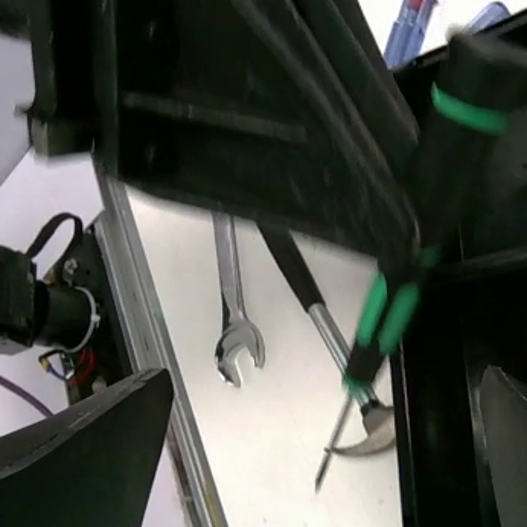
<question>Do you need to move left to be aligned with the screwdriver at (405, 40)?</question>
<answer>no</answer>
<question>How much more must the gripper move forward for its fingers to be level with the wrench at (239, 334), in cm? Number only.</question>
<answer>21.4</answer>
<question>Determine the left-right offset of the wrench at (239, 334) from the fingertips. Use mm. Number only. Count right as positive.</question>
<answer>-85</answer>
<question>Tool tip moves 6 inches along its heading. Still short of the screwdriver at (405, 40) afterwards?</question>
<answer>yes</answer>
